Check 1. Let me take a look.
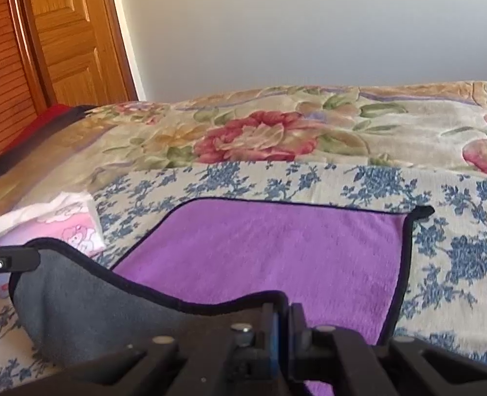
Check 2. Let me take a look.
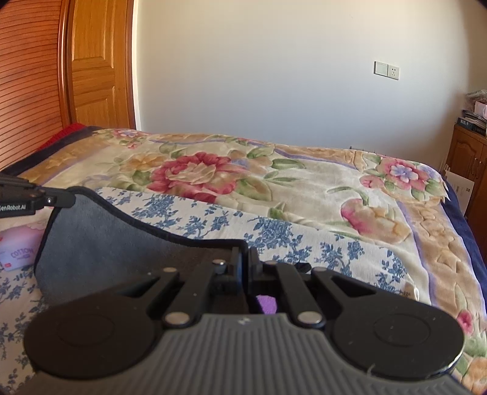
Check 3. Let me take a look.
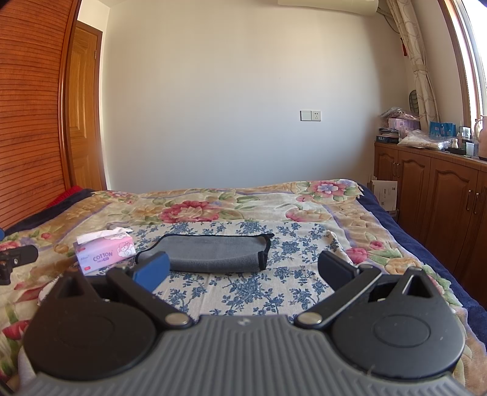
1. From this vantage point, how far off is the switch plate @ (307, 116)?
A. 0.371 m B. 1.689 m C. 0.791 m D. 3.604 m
B.
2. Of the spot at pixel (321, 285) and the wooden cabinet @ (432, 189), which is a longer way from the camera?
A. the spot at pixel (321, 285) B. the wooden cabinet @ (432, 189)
B.
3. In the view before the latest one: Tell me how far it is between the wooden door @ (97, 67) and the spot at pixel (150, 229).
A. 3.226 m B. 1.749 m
B.
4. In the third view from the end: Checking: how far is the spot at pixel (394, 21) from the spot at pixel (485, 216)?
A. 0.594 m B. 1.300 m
B.
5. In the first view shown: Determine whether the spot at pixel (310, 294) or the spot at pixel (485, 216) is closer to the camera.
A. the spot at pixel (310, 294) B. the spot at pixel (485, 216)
A.
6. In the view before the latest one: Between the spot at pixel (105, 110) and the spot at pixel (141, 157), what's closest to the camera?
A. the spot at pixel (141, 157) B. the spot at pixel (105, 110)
A.
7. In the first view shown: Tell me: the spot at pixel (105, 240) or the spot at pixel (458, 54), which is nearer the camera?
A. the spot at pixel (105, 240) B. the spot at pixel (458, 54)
A.
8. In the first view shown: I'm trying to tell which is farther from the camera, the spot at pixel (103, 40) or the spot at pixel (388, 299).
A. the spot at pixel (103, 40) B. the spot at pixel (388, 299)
A.
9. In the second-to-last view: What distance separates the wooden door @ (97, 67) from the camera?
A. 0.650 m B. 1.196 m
B.
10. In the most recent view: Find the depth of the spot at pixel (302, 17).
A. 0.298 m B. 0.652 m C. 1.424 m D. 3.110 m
C.
